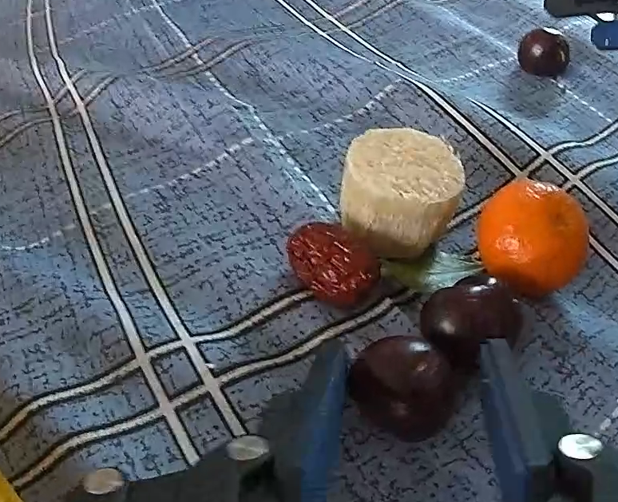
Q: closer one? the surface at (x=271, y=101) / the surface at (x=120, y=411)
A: the surface at (x=120, y=411)
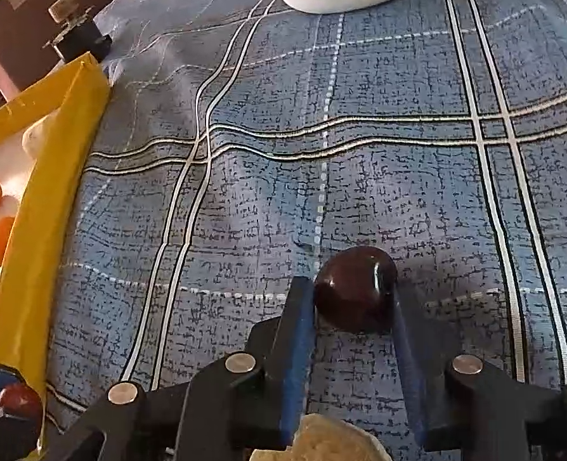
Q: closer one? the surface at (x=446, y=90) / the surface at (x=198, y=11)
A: the surface at (x=446, y=90)
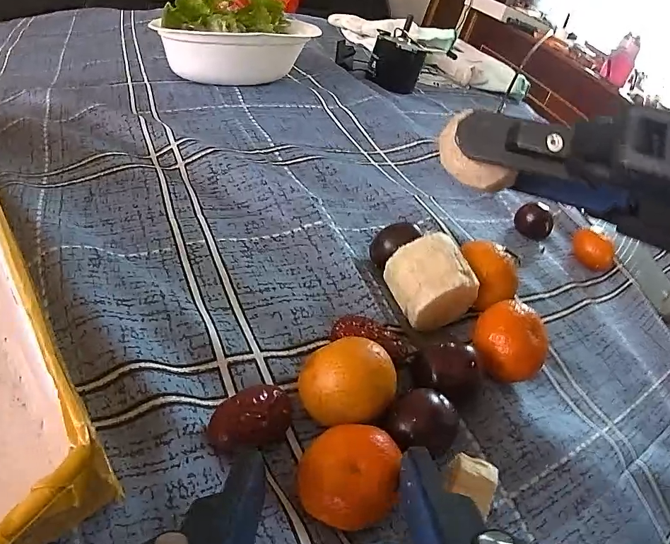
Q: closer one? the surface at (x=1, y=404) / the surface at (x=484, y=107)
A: the surface at (x=1, y=404)
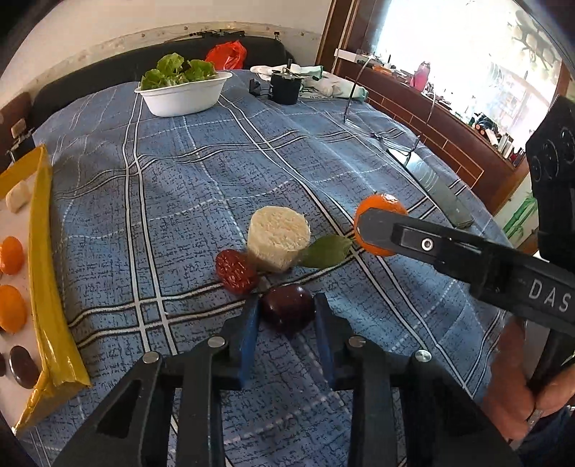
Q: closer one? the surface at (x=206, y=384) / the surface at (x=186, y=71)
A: the surface at (x=206, y=384)
